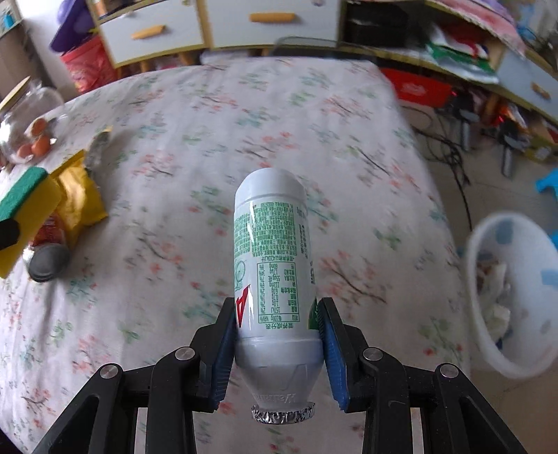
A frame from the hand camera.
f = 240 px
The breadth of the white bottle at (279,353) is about 0.035 m.
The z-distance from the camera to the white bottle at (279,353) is 0.082 m.
